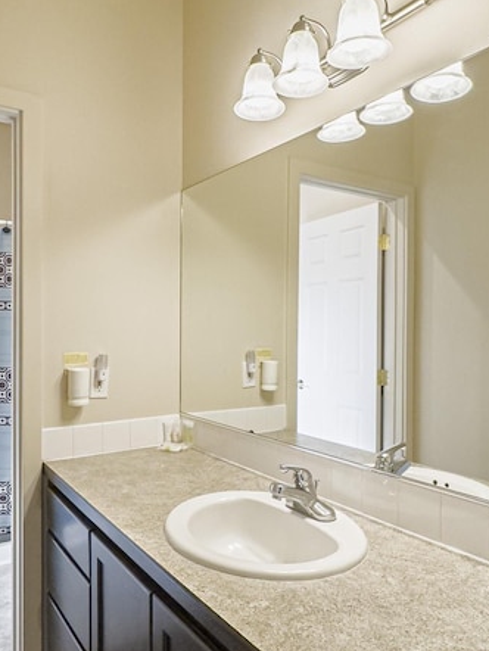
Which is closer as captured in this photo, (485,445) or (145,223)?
(485,445)

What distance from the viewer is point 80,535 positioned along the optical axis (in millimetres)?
1454

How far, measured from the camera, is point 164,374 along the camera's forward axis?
213cm

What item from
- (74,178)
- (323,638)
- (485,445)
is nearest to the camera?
(323,638)

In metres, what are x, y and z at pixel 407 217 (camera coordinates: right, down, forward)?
(0.38, -0.25, 1.29)

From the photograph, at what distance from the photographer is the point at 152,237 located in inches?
83.1

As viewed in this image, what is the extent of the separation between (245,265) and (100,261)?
0.54 m

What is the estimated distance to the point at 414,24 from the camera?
129 cm

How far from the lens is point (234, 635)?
82 centimetres

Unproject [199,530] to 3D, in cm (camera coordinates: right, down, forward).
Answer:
(-12, 52, 133)

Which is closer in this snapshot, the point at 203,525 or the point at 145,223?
the point at 203,525

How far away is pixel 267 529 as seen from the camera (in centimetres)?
138

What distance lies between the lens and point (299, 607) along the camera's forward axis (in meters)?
0.90

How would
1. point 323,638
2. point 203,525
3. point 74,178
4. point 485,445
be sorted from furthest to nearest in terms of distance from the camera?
point 74,178 → point 203,525 → point 485,445 → point 323,638

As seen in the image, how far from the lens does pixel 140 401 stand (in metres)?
2.06

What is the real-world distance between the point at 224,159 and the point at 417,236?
0.94m

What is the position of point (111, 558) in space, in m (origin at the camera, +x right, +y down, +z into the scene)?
(-0.32, 0.57, 1.26)

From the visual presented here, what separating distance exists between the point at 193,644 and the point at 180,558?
17cm

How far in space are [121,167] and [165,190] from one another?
20 centimetres

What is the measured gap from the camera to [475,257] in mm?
1152

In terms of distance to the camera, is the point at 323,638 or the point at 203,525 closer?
the point at 323,638

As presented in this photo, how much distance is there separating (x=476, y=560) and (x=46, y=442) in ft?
4.46

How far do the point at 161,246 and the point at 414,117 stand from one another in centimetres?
114
